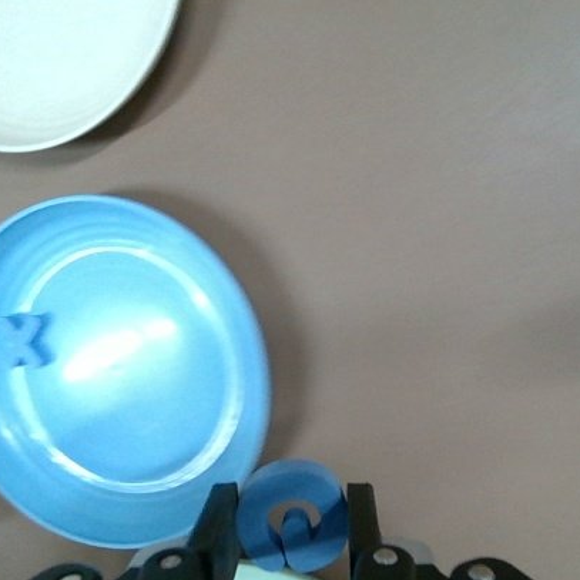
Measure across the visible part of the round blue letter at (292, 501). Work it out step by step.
Physical span ≈ 2.9 cm
Edges: (292, 459), (292, 569)
Span in pixels = 569 − 459 = 110 px
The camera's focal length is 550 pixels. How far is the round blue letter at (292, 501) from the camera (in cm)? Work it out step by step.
Distance = focal length × physical span / span in pixels = 550 × 2.9 / 110 = 14.5 cm
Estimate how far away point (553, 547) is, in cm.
28.7
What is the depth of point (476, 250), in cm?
27.5
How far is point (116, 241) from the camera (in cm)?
30.3
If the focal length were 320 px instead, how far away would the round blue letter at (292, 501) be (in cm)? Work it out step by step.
Distance = focal length × physical span / span in pixels = 320 × 2.9 / 110 = 8.4 cm
